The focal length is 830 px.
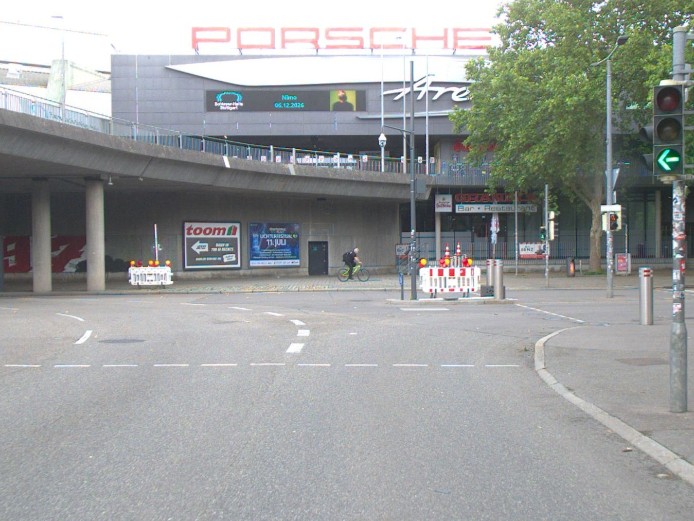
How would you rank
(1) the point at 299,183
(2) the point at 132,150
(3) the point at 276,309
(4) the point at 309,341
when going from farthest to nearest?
(1) the point at 299,183
(2) the point at 132,150
(3) the point at 276,309
(4) the point at 309,341

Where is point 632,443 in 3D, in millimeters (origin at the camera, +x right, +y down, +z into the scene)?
(2450, 1498, 7036)

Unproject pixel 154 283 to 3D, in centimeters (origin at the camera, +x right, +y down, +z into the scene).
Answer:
(-934, 108, 4078)

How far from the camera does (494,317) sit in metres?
22.7

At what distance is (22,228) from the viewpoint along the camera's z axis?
48.7 m

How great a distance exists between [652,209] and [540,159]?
18.9m

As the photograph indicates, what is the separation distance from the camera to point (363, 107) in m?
64.0

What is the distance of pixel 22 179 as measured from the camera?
1597 inches

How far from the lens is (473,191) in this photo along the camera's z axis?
56.7 m

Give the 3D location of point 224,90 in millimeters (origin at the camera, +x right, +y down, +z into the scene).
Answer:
(-9316, -12306, 63848)

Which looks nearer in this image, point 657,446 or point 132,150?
point 657,446

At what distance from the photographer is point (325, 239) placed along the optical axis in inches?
2156

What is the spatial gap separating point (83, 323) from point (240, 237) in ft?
99.6

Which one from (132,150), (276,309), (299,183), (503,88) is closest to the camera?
(276,309)

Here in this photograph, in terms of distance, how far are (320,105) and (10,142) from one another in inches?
1338

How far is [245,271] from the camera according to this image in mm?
51332

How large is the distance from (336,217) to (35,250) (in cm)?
1857

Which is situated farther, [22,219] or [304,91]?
[304,91]

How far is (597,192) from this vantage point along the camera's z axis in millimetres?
47862

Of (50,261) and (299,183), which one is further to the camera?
(299,183)

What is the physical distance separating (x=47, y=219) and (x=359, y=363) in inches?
1228

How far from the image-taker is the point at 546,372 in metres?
11.5

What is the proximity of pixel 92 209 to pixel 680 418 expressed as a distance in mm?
35739
